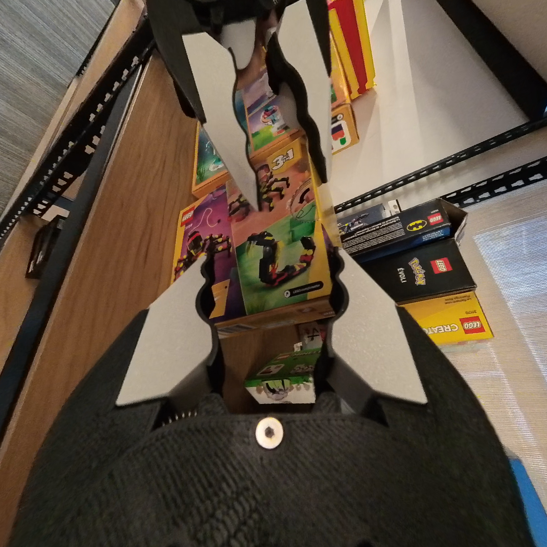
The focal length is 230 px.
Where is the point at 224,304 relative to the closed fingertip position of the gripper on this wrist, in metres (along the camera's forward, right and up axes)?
(0.017, -0.034, -0.036)

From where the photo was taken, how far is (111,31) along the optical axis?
0.916 metres

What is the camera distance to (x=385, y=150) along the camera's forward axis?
763mm

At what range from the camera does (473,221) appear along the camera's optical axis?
0.558 meters

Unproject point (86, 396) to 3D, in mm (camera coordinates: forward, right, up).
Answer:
(61, -50, -33)

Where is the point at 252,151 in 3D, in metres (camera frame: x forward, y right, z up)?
(0.244, -0.022, 0.130)

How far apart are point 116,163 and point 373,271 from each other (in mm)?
355

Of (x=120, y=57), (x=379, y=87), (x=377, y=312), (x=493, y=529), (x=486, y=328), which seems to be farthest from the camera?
(x=379, y=87)

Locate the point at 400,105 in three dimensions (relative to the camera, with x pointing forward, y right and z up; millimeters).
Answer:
(791, 436, 578)

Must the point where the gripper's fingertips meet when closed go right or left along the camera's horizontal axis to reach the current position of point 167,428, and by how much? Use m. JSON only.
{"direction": "left", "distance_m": 0.022}

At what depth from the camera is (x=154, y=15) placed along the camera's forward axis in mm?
117

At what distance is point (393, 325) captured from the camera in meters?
0.082

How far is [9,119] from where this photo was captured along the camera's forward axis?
3.619 ft

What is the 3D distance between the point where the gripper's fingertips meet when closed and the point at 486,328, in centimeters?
30.5

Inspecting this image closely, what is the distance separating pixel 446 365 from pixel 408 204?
0.716 m

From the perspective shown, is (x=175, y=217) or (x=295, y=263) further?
(x=175, y=217)

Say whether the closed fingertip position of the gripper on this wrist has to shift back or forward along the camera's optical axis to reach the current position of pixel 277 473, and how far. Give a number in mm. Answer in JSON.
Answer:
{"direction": "back", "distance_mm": 109}

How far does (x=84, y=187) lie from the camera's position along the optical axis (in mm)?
222

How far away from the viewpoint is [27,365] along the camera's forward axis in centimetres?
13.7

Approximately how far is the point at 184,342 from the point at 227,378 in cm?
19.8

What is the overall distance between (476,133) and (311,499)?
0.894 meters

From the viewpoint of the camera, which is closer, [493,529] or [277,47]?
[493,529]

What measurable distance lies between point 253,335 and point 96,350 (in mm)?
181

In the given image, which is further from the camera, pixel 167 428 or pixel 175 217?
pixel 175 217

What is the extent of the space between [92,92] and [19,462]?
0.548 m

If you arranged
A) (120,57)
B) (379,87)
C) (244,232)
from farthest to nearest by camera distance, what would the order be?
(379,87) > (120,57) > (244,232)

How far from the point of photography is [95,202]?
18.7cm
